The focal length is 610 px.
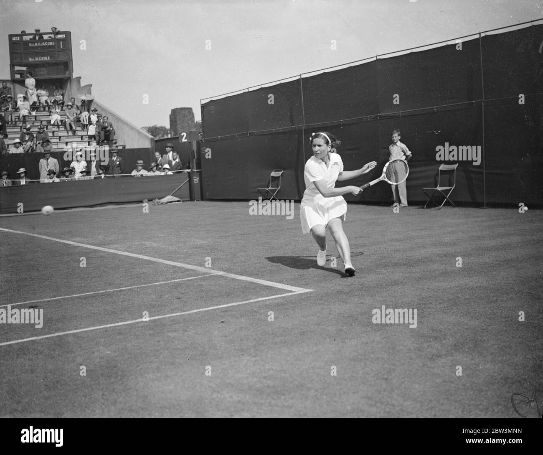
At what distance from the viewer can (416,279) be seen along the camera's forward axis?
287 inches

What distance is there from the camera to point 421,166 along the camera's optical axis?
57.2ft

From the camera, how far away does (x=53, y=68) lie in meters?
42.6

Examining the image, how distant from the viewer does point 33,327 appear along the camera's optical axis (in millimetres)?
5992

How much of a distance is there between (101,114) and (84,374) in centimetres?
3215

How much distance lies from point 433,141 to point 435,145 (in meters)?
0.13

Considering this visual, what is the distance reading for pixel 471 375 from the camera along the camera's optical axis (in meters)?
4.09

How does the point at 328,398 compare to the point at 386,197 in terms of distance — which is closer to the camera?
the point at 328,398

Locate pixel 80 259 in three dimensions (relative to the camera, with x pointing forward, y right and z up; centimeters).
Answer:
(1041, -325, -54)

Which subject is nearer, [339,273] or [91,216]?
[339,273]

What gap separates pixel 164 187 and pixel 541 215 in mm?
16896

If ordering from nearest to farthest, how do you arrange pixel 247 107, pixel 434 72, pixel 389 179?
pixel 389 179 < pixel 434 72 < pixel 247 107

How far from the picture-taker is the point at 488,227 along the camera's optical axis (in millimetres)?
11867

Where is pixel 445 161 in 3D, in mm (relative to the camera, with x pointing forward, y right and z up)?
(16766, 4765, 1823)

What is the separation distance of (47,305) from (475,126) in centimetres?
1240

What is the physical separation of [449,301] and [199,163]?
22863 millimetres

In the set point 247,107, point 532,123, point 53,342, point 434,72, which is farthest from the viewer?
point 247,107

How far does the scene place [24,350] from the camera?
523cm

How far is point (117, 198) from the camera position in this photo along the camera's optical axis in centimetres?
2494

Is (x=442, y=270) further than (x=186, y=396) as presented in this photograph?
Yes

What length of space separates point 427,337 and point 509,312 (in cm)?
113

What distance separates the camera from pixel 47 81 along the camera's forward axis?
4291 cm

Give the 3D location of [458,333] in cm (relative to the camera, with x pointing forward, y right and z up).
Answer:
(504, 154, -87)
